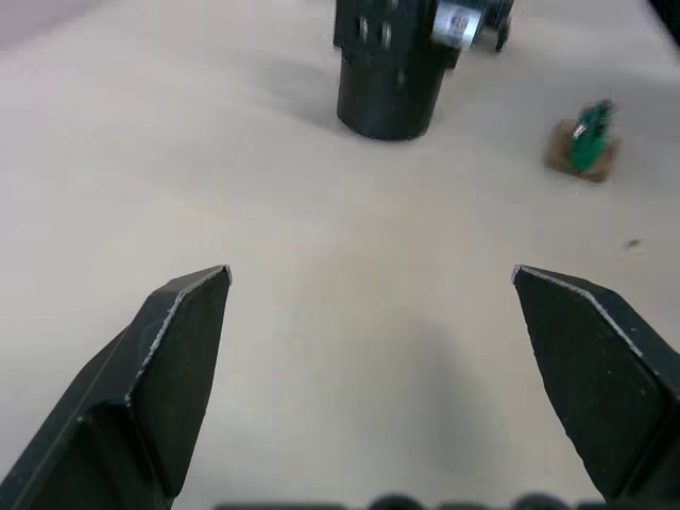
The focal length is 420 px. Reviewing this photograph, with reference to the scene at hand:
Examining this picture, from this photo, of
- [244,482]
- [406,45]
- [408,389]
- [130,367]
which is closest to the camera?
[130,367]

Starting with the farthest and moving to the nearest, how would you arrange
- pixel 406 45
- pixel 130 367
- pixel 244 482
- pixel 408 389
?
pixel 406 45 → pixel 408 389 → pixel 244 482 → pixel 130 367

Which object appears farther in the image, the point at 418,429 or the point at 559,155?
the point at 559,155

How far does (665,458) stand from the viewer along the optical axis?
58 millimetres

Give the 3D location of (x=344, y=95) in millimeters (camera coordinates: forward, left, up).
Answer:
(194, -2, 74)

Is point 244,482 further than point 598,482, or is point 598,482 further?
point 244,482

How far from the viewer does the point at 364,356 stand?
121 mm

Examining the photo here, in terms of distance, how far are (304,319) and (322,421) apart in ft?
0.101

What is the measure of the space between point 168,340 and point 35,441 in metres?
0.021

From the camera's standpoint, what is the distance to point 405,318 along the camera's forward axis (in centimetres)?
13.0

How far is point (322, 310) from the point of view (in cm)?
12.9

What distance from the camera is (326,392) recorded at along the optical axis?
0.112 meters

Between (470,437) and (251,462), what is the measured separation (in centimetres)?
5.2

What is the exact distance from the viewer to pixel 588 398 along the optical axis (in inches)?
2.86

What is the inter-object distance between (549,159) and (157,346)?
0.622ft

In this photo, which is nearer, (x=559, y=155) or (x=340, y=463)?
(x=340, y=463)

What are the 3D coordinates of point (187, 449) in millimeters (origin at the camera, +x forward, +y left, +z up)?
(72, 27, -35)

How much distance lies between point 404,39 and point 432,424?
0.454 ft

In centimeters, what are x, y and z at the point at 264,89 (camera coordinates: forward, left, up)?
(22.2, 4.1, 8.7)

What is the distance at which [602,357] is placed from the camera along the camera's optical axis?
2.72 inches

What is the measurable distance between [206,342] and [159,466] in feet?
0.081

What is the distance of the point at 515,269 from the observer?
0.100m

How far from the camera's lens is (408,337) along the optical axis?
0.126m
